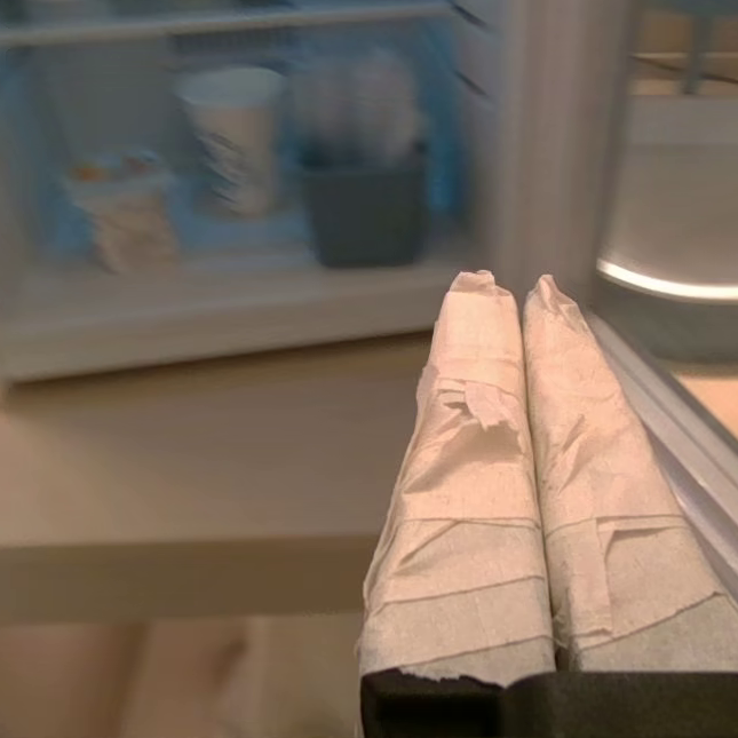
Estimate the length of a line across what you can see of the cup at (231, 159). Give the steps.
Actual size ≈ 10.2 cm
Edge pixels: (231, 68), (231, 211)
Apparent size = 211 - 68 = 143 px
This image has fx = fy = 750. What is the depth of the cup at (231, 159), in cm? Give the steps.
Distance from the camera = focal length · actual size / apparent size = 750 · 10.2 / 143 = 53.5 cm
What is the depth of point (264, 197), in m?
0.563
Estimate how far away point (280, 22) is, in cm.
45.0
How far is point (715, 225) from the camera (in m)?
0.671
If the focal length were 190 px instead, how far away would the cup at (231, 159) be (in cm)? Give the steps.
Distance from the camera = focal length · actual size / apparent size = 190 · 10.2 / 143 = 13.6 cm
